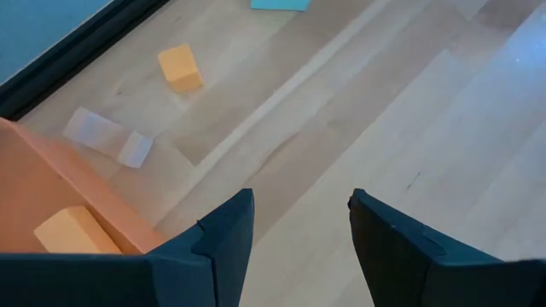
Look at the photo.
Question: Suppose the planner mirrors the frame horizontally. Which side, right or left, holds the pale block seen at 107,136?
Answer: right

Question: Treating the picture as a map oriented with north at the top, which is further south: the pale block seen at 107,136 or the orange block seen at 73,232?
Answer: the orange block

